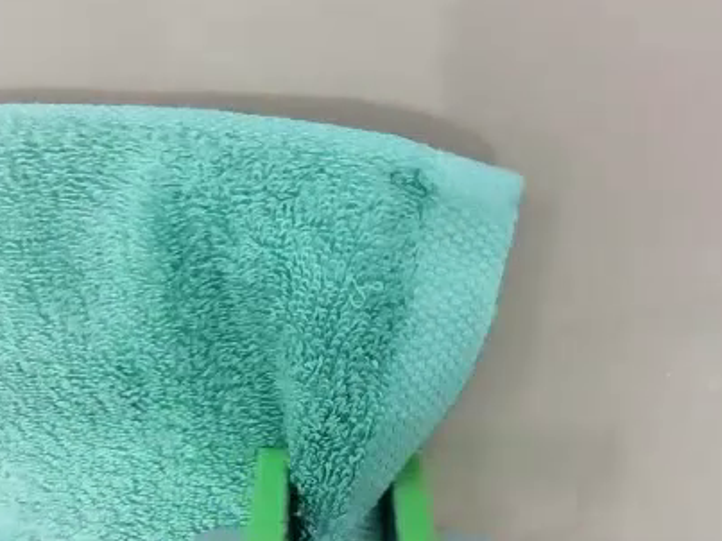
Relative to the camera, pixel <275, 67> sits at a depth of 11.9 centimeters.
Pixel <712, 479> appears at a camera distance of 14.6 centimeters.
Relative to the camera, pixel <348, 357> sits at a depth of 12.2 centimeters.
Pixel <63, 124> lies at a distance from pixel <275, 67> of about 4.6 centimeters.
Pixel <348, 357> lies at a distance from pixel <85, 421> of about 6.3 centimeters.
Along the camera's viewing axis, pixel <63, 124> is 12.3 centimeters out.
Straight-line distance, pixel <316, 382> to pixel <712, 479>: 10.8 centimeters.
The estimated depth of pixel <85, 421> from the camera is 13.4 centimeters.
